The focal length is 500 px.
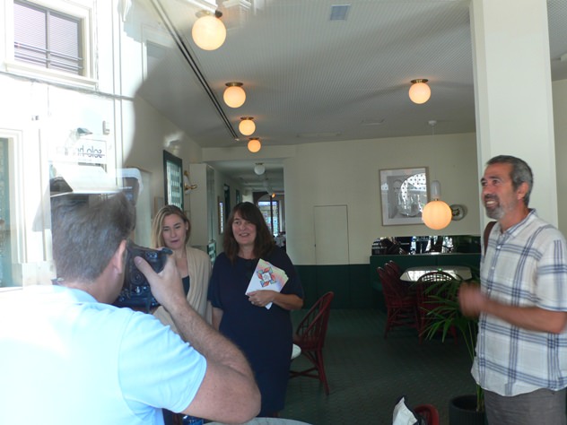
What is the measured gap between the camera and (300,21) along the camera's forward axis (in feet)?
12.1

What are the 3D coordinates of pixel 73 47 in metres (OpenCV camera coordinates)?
(-1.09, -0.86, 2.60)

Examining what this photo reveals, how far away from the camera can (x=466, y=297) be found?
2.06 m

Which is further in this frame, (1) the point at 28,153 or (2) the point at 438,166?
(2) the point at 438,166

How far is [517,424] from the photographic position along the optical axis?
211 centimetres

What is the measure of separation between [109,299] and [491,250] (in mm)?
1790

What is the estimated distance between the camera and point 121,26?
3.39 metres

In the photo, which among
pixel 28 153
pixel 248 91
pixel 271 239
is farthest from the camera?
pixel 248 91

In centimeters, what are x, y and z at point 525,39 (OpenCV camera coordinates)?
(148, -106, 308)

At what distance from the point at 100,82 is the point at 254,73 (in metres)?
2.08

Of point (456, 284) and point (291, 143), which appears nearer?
point (456, 284)

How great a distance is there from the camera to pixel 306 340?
471 centimetres

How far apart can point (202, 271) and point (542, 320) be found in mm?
1684

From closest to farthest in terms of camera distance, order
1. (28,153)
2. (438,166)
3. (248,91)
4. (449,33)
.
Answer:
(28,153)
(449,33)
(248,91)
(438,166)

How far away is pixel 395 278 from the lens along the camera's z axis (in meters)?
7.01

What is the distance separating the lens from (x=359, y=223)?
9.12 m

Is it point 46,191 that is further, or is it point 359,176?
point 359,176

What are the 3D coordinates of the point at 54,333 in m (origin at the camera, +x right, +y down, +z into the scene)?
(-0.44, 0.23, 0.95)

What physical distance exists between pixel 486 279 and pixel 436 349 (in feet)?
13.9

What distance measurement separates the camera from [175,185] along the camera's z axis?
259 inches

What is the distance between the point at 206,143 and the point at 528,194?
702 centimetres

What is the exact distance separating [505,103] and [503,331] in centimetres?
157

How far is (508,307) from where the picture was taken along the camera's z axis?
200 centimetres
